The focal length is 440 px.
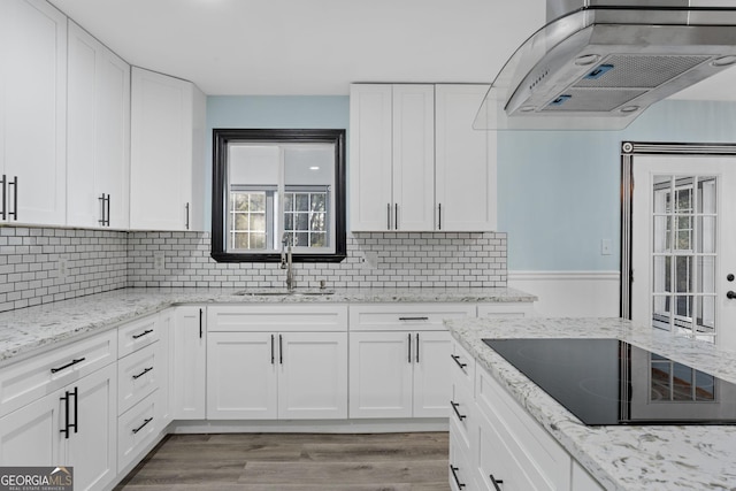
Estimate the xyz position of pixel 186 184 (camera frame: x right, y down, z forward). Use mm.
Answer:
(-1307, -440, 3156)

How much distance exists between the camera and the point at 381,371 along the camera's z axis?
2965 mm

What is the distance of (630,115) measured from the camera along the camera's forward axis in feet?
5.74

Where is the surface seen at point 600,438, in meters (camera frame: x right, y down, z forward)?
(0.45, 0.37, 0.84)

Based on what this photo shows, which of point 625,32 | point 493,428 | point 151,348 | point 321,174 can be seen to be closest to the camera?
point 625,32

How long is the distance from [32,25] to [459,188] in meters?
2.59

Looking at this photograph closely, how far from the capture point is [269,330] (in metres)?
2.94

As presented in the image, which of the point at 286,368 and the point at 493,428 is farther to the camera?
the point at 286,368

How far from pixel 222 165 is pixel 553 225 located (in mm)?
2693

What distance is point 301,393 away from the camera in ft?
9.67

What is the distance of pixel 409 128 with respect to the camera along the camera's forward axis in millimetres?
3180

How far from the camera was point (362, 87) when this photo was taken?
3.17 metres

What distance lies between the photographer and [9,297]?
7.49ft

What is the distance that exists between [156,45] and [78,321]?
1.68 meters

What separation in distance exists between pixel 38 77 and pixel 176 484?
2.16 m

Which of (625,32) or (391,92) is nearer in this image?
(625,32)

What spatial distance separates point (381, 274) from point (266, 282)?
915 mm

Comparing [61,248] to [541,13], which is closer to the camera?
[541,13]

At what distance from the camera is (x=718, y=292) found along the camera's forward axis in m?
3.46

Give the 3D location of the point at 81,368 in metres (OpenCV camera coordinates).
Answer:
(-1.26, 0.54, 1.91)

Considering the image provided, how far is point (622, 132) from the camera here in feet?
11.4

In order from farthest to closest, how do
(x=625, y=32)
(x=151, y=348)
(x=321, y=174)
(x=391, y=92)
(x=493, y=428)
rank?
(x=321, y=174) → (x=391, y=92) → (x=151, y=348) → (x=493, y=428) → (x=625, y=32)

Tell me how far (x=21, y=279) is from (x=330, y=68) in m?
2.21
